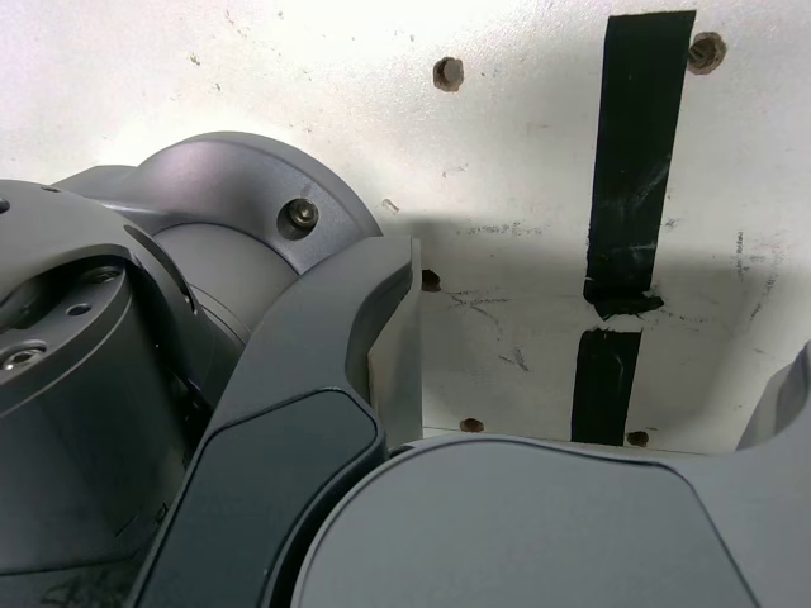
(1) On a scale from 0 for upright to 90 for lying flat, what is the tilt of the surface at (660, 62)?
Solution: roughly 90 degrees
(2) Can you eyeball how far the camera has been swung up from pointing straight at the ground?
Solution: roughly 35 degrees
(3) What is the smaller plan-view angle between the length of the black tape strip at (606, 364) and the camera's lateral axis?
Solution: roughly 84 degrees
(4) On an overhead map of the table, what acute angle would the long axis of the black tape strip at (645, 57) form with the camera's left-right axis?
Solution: roughly 81 degrees
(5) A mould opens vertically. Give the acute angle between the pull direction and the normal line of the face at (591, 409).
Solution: roughly 1 degree
